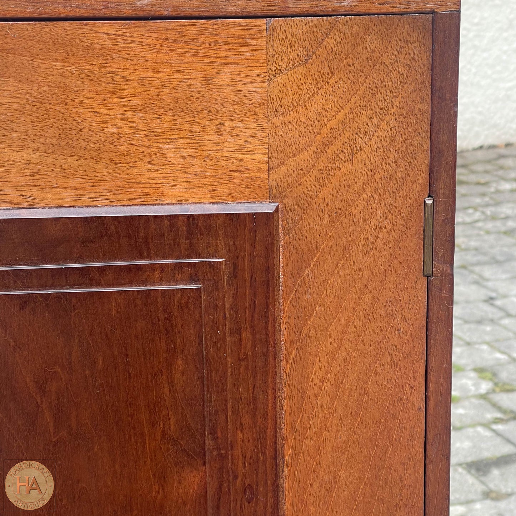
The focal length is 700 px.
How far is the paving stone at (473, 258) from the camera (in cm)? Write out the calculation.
Opposite edges: (454, 258), (496, 257)
Actual size ≈ 20.7 cm
Size in pixels = √((496 - 454)² + (258 - 257)²) = 42 px
Depth = focal length · actual size / size in pixels = 700 · 20.7 / 42 = 345.0 cm
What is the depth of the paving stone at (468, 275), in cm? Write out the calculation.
Opposite edges: (454, 279), (482, 279)
Actual size ≈ 13.0 cm
Size in pixels = 482 - 454 = 28 px
Depth = focal length · actual size / size in pixels = 700 · 13.0 / 28 = 325.0 cm
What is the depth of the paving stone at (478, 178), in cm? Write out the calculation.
Opposite edges: (456, 177), (498, 177)
Actual size ≈ 26.6 cm
Size in pixels = 498 - 456 = 42 px
Depth = focal length · actual size / size in pixels = 700 · 26.6 / 42 = 443.3 cm
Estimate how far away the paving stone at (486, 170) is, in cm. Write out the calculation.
Opposite edges: (469, 169), (503, 168)
Actual size ≈ 22.4 cm
Size in pixels = √((503 - 469)² + (169 - 168)²) = 34 px
Depth = focal length · actual size / size in pixels = 700 · 22.4 / 34 = 461.2 cm
